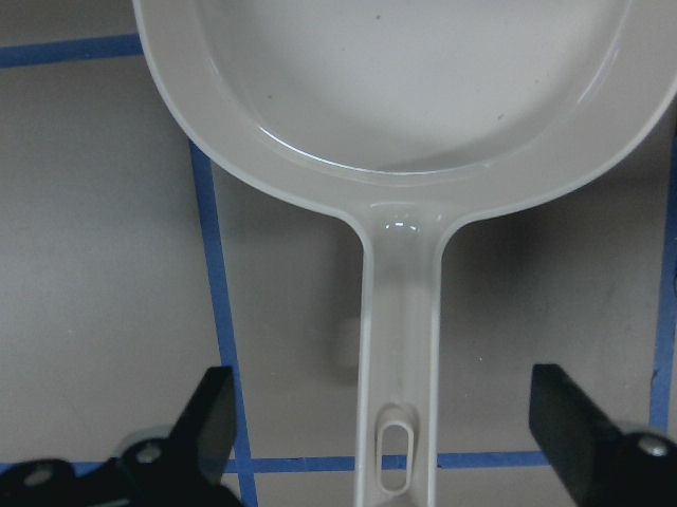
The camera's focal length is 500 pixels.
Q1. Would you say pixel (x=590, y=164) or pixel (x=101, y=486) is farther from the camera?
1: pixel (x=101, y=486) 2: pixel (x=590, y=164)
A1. 2

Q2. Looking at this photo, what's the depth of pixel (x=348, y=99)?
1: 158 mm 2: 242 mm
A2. 2

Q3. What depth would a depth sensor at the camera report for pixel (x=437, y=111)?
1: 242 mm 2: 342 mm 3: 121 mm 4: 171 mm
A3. 1

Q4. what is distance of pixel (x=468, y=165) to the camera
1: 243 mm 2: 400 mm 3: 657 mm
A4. 1

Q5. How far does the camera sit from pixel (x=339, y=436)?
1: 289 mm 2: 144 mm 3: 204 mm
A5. 1

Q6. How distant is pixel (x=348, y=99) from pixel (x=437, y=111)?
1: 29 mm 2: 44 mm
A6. 2

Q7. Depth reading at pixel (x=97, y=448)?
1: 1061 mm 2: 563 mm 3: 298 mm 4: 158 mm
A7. 3

